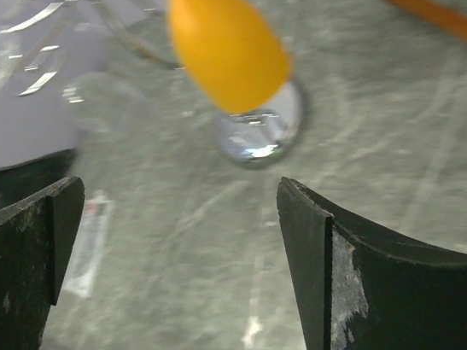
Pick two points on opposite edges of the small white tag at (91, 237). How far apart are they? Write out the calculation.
True size: about 19.2 cm
Edges: (76, 294), (104, 192)
Apparent size = sqrt((104 - 76)^2 + (294 - 192)^2) = 106 px
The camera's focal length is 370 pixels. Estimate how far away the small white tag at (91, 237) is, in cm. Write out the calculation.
Depth = focal length * true size / apparent size = 370 * 19.2 / 106 = 67.0 cm
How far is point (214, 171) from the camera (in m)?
0.569
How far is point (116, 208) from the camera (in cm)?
68.8
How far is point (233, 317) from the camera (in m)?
0.463
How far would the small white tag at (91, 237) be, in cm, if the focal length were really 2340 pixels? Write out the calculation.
Depth = focal length * true size / apparent size = 2340 * 19.2 / 106 = 423.8 cm
